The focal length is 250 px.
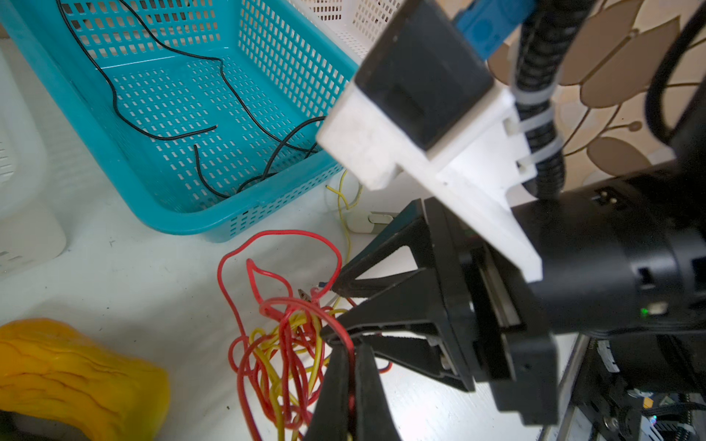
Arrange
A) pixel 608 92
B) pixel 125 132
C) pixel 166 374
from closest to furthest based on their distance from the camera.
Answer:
pixel 166 374 → pixel 125 132 → pixel 608 92

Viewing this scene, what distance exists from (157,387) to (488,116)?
237mm

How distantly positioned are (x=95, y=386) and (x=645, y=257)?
10.99 inches

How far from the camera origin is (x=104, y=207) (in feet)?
0.785

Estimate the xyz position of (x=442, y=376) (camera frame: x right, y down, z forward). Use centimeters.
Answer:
(4.4, 7.2, 12.1)

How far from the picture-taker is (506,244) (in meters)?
0.082

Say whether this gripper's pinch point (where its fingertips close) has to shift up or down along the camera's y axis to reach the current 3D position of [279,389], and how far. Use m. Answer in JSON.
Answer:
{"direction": "down", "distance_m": 0.035}

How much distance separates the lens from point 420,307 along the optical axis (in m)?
0.096

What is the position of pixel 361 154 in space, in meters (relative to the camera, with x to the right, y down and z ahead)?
(0.003, -0.019, 0.077)

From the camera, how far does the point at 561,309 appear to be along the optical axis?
0.299 feet

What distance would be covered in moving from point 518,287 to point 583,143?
0.614 metres

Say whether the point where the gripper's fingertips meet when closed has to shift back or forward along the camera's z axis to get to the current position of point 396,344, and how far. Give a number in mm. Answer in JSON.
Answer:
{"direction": "forward", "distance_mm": 41}

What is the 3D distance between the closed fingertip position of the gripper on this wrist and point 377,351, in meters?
0.045

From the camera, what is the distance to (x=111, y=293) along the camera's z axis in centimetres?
21.0

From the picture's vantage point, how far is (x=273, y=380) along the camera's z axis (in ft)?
0.426

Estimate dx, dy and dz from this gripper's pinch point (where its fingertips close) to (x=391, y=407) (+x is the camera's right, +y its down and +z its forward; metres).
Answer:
(0.037, 0.113, 0.136)

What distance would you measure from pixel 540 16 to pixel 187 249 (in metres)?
0.288

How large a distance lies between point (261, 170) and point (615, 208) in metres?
0.311

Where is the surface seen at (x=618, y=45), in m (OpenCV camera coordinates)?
(0.456, -0.281, 0.422)

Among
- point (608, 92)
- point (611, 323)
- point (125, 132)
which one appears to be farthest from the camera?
point (608, 92)

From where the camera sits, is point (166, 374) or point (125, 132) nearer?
point (166, 374)

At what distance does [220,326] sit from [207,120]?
0.246m

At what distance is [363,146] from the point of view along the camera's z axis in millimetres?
76

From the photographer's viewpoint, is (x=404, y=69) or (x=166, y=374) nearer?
(x=404, y=69)

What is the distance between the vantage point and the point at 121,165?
15.6 cm

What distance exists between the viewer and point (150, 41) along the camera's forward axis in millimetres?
331

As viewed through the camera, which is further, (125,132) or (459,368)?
(125,132)
